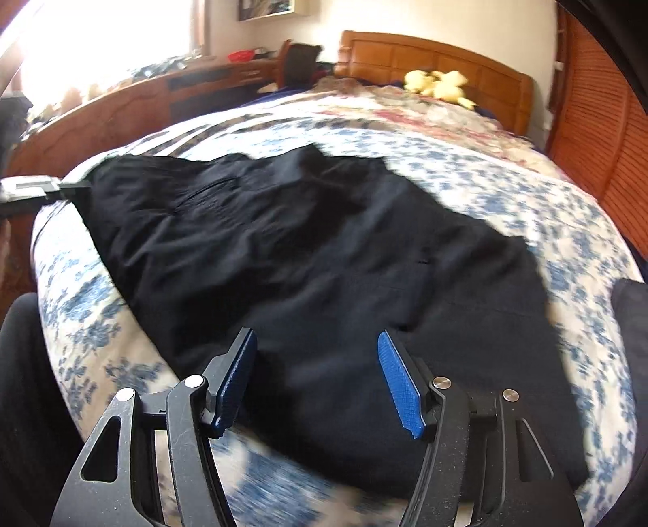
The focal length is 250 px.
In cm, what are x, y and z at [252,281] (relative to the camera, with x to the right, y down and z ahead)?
(-4.2, 0.9, 15.8)

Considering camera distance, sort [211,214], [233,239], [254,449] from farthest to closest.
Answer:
[211,214] > [233,239] > [254,449]

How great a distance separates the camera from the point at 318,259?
0.588 feet

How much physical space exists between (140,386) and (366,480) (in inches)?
5.49

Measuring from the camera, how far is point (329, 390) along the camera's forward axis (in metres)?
0.11

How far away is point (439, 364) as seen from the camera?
4.88 inches

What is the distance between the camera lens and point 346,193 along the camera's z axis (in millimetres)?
239

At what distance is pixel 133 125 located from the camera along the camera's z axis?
80.9 cm

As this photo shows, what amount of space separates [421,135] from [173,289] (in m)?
0.70

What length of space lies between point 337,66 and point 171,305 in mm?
2009

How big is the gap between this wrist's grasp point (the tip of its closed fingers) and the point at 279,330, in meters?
0.03

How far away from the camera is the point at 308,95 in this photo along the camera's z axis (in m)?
1.01

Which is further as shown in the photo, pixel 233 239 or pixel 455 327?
pixel 233 239

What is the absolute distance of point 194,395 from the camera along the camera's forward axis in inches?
2.58

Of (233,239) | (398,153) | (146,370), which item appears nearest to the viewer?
(146,370)

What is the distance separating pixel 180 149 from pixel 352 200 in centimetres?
44.1

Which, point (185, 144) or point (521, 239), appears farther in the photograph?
point (185, 144)

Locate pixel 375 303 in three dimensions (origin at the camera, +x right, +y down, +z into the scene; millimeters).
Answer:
(37, 23, 155)

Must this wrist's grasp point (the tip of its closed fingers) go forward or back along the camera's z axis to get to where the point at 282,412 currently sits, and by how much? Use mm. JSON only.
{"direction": "back", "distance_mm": 24}

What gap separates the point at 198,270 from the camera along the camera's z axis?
156 millimetres

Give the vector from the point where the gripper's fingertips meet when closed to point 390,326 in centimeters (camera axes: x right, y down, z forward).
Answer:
(4.4, -0.1, 1.4)

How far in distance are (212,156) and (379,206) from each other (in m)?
0.35

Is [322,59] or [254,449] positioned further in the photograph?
[322,59]

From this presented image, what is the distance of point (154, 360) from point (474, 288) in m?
0.24

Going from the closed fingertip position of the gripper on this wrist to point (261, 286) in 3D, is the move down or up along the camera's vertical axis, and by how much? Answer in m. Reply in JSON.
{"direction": "up", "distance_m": 0.025}

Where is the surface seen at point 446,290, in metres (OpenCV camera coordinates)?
(0.095, 0.016, 0.165)

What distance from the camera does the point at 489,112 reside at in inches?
40.56
